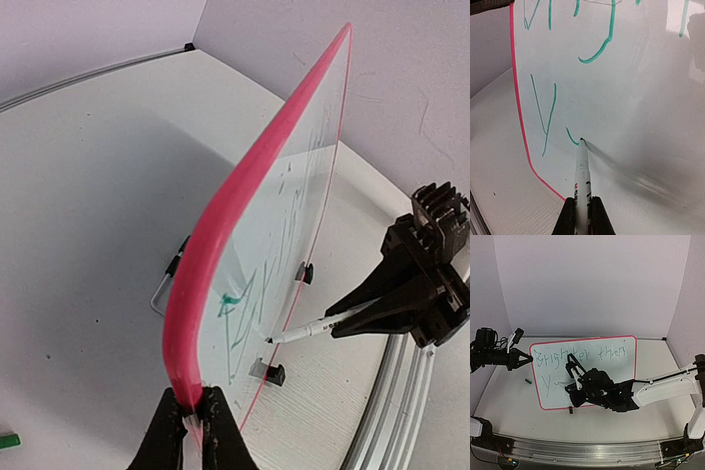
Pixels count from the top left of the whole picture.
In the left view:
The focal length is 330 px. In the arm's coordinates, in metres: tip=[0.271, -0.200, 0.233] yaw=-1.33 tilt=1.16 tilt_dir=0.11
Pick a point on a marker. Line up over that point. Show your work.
Marker: pixel (312, 328)
Where the gripper would land: (125, 438)
Gap right in the picture ≈ 0.112 m
Gap up in the picture ≈ 0.067 m
Picture right, in the arm's axes = (cos(yaw), sin(yaw)) = (cos(-1.33), sin(-1.33)) = (0.238, -0.971)
Picture up, in the arm's axes = (-sin(yaw), cos(yaw)) = (0.971, 0.238)
Move = gap right × picture right + gap up × picture up = 0.112 × (0.238, -0.971) + 0.067 × (0.971, 0.238) = (0.092, -0.093) m
New position = tip + move = (0.271, -0.200) + (0.092, -0.093) = (0.363, -0.293) m
Length of the move = √(0.092² + (-0.093)²) = 0.131 m
Already lined up (within 0.02 m)? 0.131 ≥ 0.02, so no
